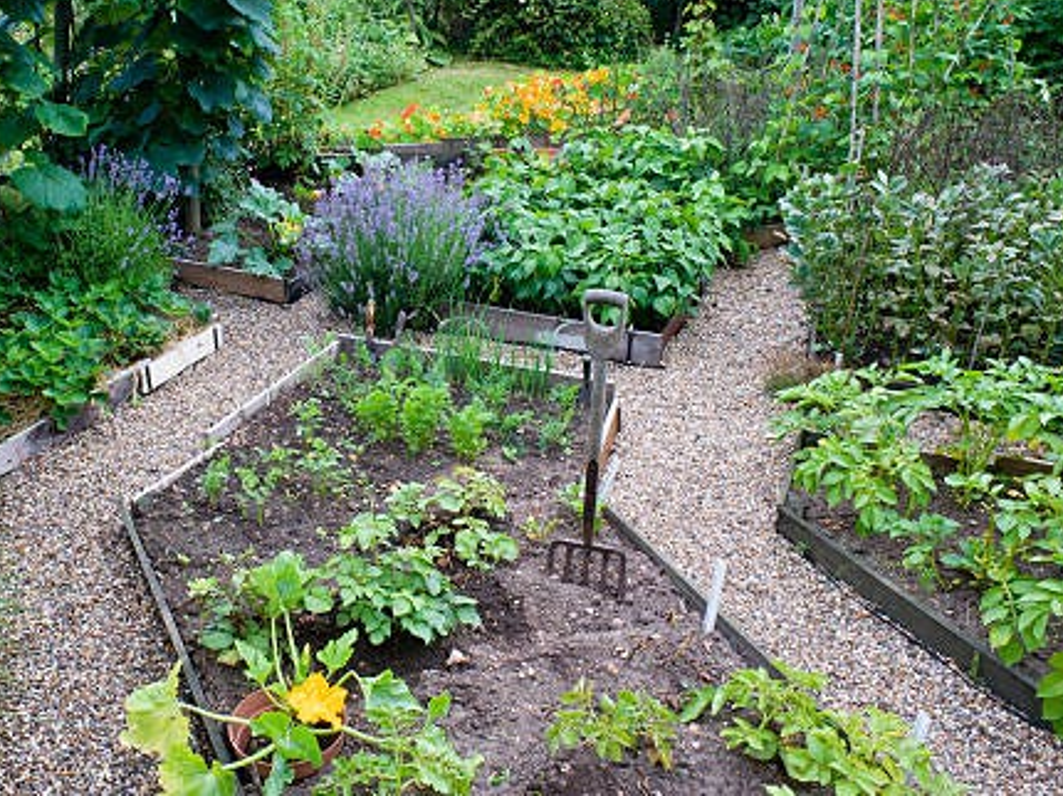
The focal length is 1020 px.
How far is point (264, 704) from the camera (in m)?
2.066
